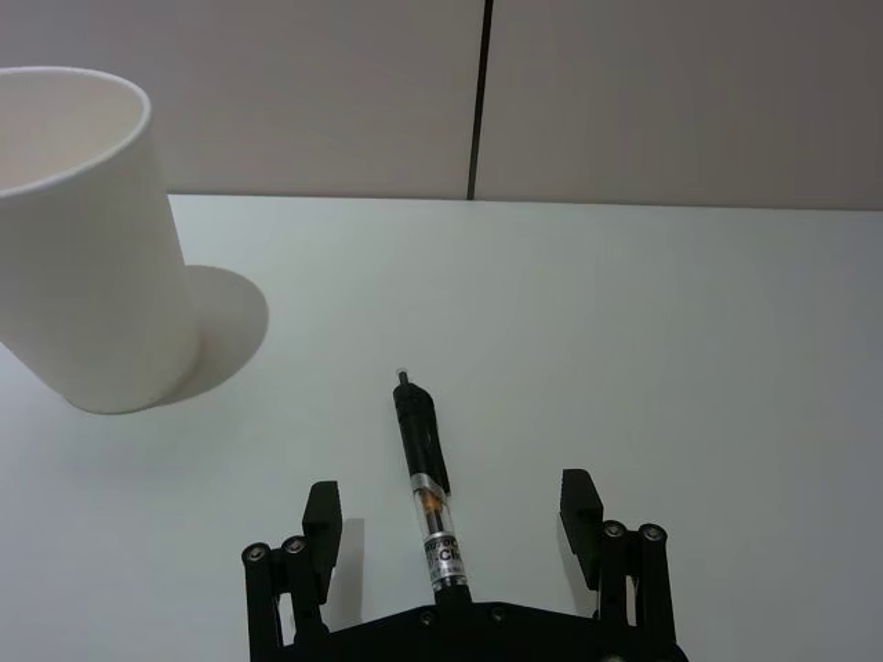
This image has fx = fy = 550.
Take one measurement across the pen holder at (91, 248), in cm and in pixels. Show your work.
Physical size: about 13.3 cm
Opposite edges: (99, 72), (99, 411)
Size in pixels = 411 - 72 = 339 px
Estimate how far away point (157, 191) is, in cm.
18.5
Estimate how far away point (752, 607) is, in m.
0.189
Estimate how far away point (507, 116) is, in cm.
30.5
